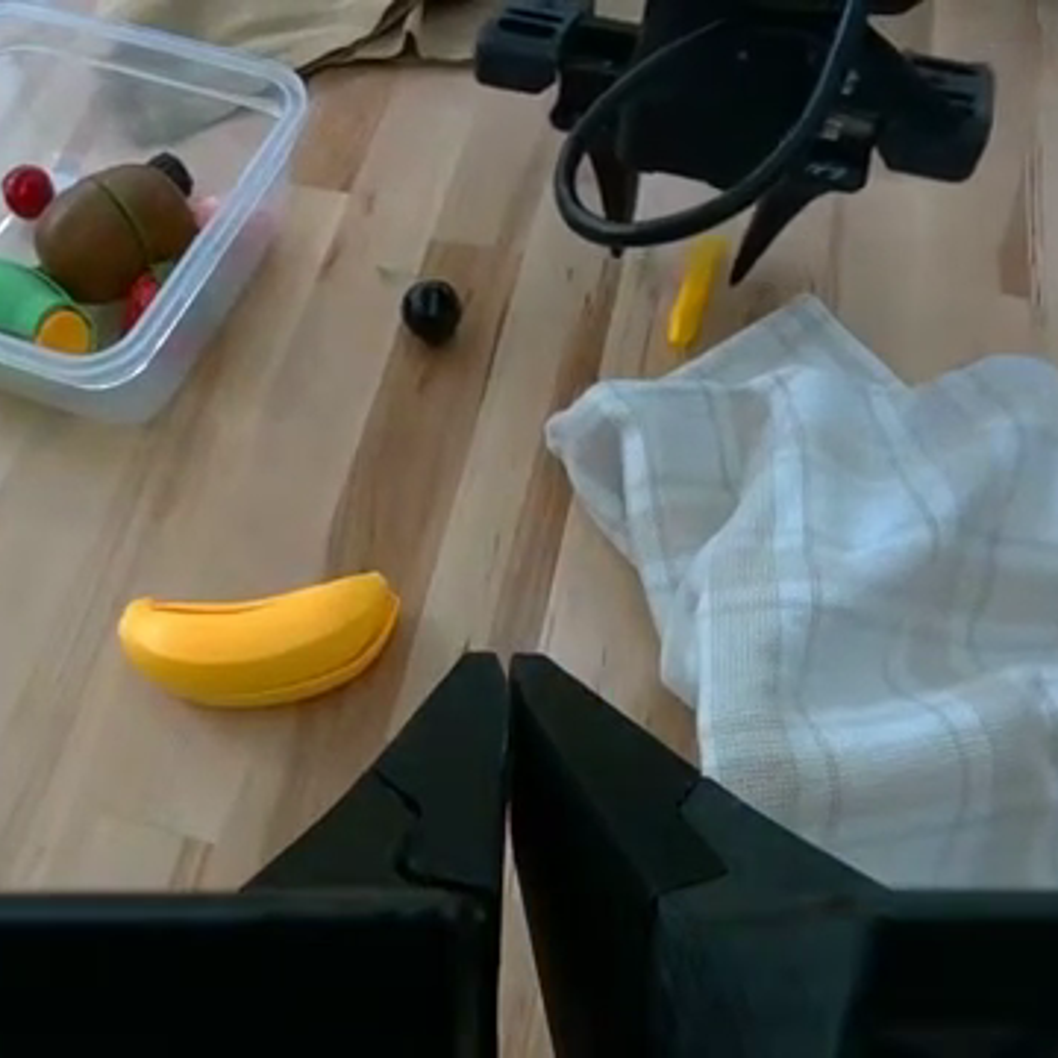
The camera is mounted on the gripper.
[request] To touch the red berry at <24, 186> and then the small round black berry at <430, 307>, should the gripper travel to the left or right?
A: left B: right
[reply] B: right
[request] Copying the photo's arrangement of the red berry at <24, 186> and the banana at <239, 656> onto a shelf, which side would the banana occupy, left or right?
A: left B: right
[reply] B: right
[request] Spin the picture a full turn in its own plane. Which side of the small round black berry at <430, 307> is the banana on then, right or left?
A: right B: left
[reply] B: left
